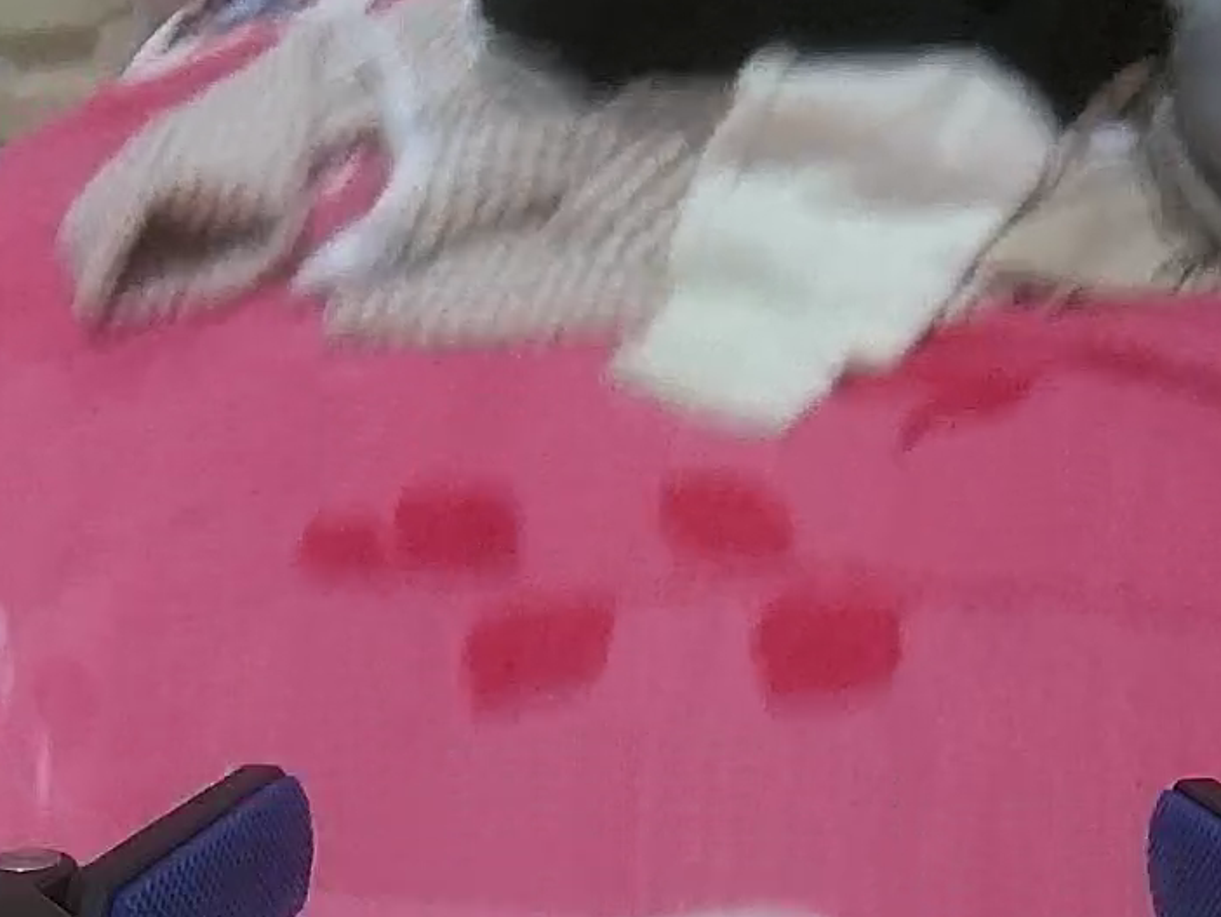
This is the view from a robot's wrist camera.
Q: Which side should I shove the white garment at (846, 195) from, left or right, so it slides out of the frame across the closer side edge?
A: left
Q: If the white garment at (846, 195) were dragged vertically to the bottom of the photo, would the bottom-left quarter contain it?
A: no
